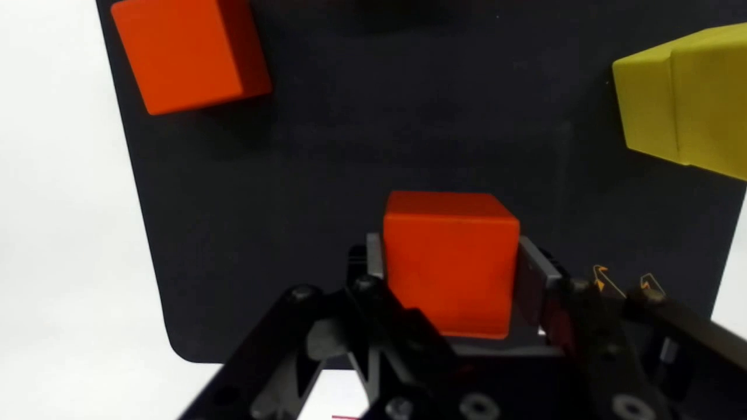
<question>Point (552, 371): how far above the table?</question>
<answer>18.6 centimetres</answer>
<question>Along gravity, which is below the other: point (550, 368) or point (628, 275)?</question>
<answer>Point (628, 275)</answer>
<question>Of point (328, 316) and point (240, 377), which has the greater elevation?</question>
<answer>Point (240, 377)</answer>
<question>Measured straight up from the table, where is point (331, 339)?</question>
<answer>15.9 centimetres</answer>
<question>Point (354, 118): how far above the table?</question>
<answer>0.0 centimetres</answer>
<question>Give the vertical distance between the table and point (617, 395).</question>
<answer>19.8 centimetres</answer>
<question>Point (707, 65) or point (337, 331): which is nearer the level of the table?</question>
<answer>Point (707, 65)</answer>
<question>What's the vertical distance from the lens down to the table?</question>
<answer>26.3 centimetres</answer>
